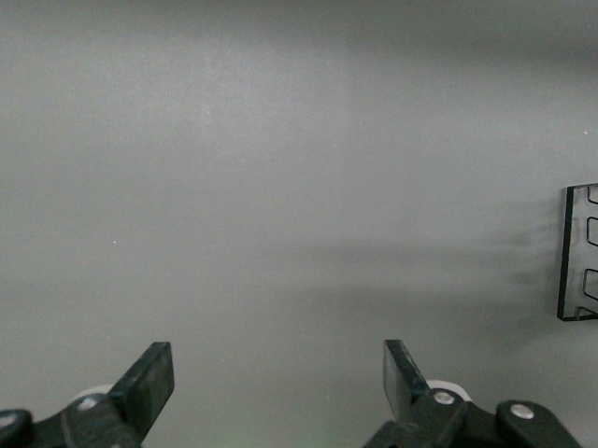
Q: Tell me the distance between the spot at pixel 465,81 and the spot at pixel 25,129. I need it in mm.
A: 663
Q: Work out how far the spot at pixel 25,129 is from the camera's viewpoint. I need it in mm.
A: 539
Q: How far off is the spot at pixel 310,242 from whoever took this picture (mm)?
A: 579
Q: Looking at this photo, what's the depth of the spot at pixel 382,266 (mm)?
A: 588
